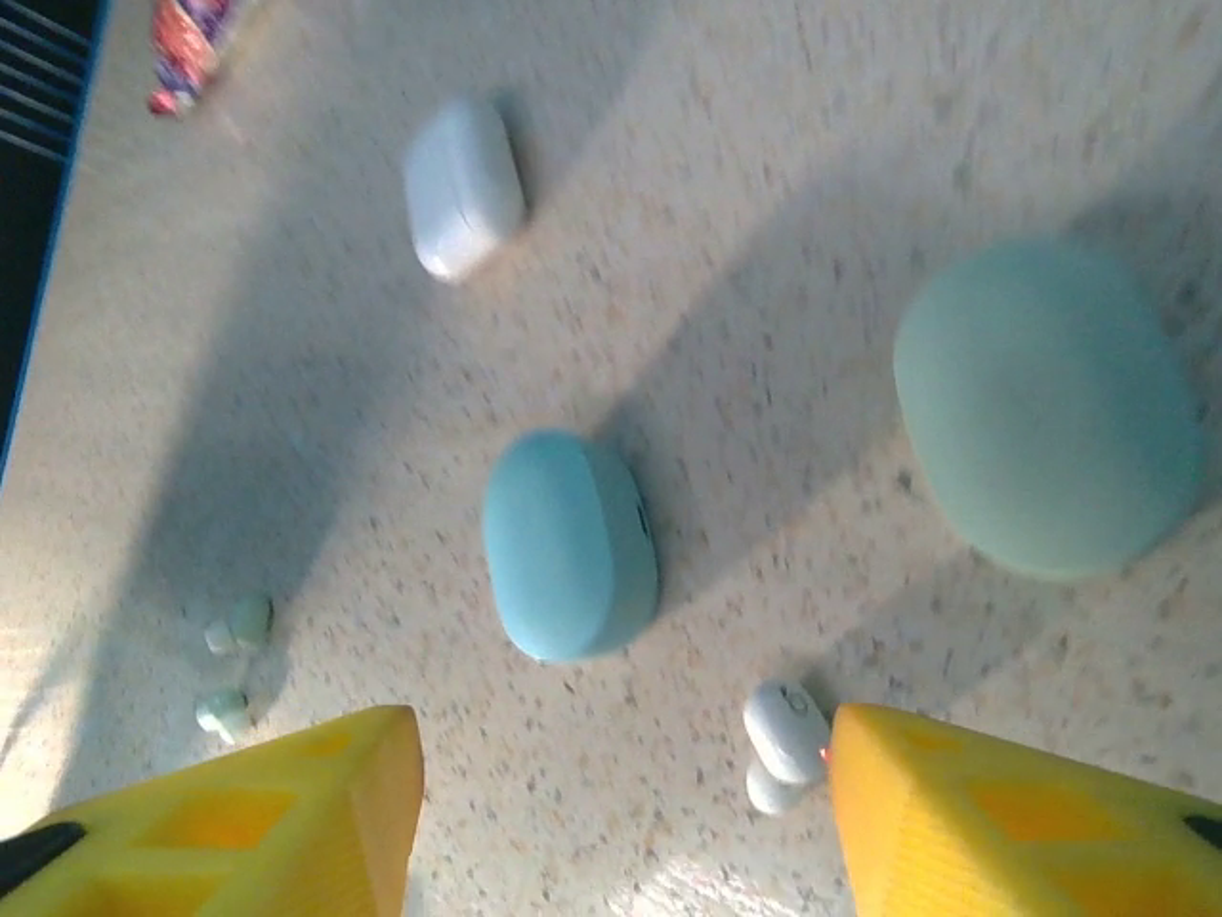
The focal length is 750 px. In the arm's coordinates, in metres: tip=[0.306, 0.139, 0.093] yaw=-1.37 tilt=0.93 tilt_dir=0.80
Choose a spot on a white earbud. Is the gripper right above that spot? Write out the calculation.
White earbud: at (785, 736)
Spot straight below the gripper: (860, 709)
Error right in the picture ≈ -0.012 m
Error up in the picture ≈ -0.005 m
Picture right, in the arm's axes = (cos(yaw), sin(yaw)) = (cos(-1.37), sin(-1.37)) = (0.199, -0.980)
Picture up, in the arm's axes = (-sin(yaw), cos(yaw)) = (0.980, 0.199)
Move = error right * picture right + error up * picture up = -0.012 * (0.199, -0.980) + (-0.005) * (0.980, 0.199) = (-0.007, 0.011) m
Goal = tip + move = (0.306, 0.139) + (-0.007, 0.011) = (0.299, 0.150) m
Distance to move = sqrt((-0.007)^2 + 0.011^2) = 0.013 m
Lined up (within 0.02 m)? 0.013 < 0.02, so yes
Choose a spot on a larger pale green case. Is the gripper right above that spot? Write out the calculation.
Larger pale green case: at (1041, 411)
Spot straight below the gripper: (860, 709)
Error right in the picture ≈ 0.044 m
Error up in the picture ≈ 0.048 m
Picture right, in the arm's axes = (cos(yaw), sin(yaw)) = (cos(-1.37), sin(-1.37)) = (0.199, -0.980)
Picture up, in the arm's axes = (-sin(yaw), cos(yaw)) = (0.980, 0.199)
Move = error right * picture right + error up * picture up = 0.044 * (0.199, -0.980) + 0.048 * (0.980, 0.199) = (0.056, -0.034) m
Goal = tip + move = (0.306, 0.139) + (0.056, -0.034) = (0.362, 0.105) m
Distance to move = sqrt(0.056^2 + (-0.034)^2) = 0.066 m
Lined up (within 0.02 m)? 0.066 >= 0.02, so no
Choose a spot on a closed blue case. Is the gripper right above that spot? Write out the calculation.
Closed blue case: at (569, 545)
Spot straight below the gripper: (860, 709)
Error right in the picture ≈ -0.057 m
Error up in the picture ≈ 0.037 m
Picture right, in the arm's axes = (cos(yaw), sin(yaw)) = (cos(-1.37), sin(-1.37)) = (0.199, -0.980)
Picture up, in the arm's axes = (-sin(yaw), cos(yaw)) = (0.980, 0.199)
Move = error right * picture right + error up * picture up = -0.057 * (0.199, -0.980) + 0.037 * (0.980, 0.199) = (0.025, 0.063) m
Goal = tip + move = (0.306, 0.139) + (0.025, 0.063) = (0.331, 0.202) m
Distance to move = sqrt(0.025^2 + 0.063^2) = 0.068 m
Lined up (within 0.02 m)? 0.068 >= 0.02, so no
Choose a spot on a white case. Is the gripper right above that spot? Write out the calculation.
White case: at (463, 188)
Spot straight below the gripper: (860, 709)
Error right in the picture ≈ -0.104 m
Error up in the picture ≈ 0.157 m
Picture right, in the arm's axes = (cos(yaw), sin(yaw)) = (cos(-1.37), sin(-1.37)) = (0.199, -0.980)
Picture up, in the arm's axes = (-sin(yaw), cos(yaw)) = (0.980, 0.199)
Move = error right * picture right + error up * picture up = -0.104 * (0.199, -0.980) + 0.157 * (0.980, 0.199) = (0.133, 0.133) m
Goal = tip + move = (0.306, 0.139) + (0.133, 0.133) = (0.439, 0.272) m
Distance to move = sqrt(0.133^2 + 0.133^2) = 0.188 m
Lined up (within 0.02 m)? 0.188 >= 0.02, so no
